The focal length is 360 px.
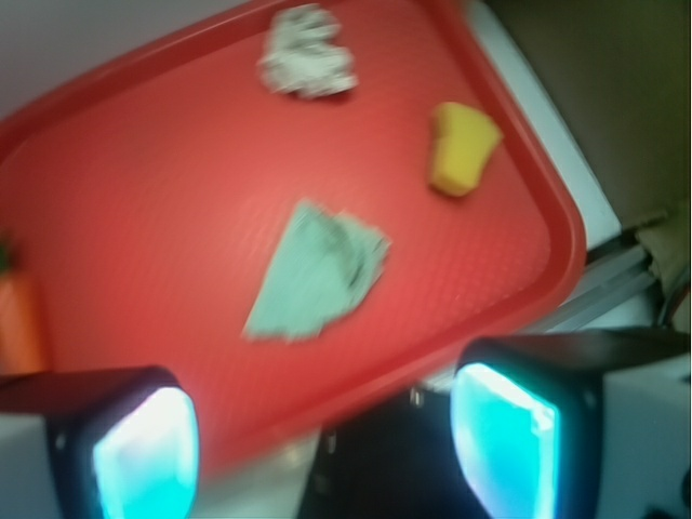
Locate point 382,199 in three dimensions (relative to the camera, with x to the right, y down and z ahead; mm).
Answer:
(38, -46, 254)

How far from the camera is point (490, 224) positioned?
9.96 inches

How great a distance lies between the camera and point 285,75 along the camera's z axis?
10.07 inches

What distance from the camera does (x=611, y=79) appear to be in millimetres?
221

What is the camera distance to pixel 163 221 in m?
0.251

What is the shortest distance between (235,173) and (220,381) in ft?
0.475

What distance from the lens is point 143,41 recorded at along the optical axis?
0.269 m

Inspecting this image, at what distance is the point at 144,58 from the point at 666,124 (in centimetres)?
36.7

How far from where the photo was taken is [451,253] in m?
0.249

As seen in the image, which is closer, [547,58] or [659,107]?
[659,107]

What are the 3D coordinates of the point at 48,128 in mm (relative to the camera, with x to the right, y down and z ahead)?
(-220, -107, 261)

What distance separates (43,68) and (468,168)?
0.327 metres

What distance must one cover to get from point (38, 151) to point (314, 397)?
0.914 feet

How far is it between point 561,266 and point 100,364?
1.062 feet

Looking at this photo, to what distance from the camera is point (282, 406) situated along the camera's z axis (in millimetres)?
232

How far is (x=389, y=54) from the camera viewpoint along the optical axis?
273mm

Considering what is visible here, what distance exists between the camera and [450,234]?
251mm

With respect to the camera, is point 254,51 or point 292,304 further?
point 254,51

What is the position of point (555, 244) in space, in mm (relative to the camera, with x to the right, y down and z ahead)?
(162, -14, 248)

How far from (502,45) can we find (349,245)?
21.9 centimetres
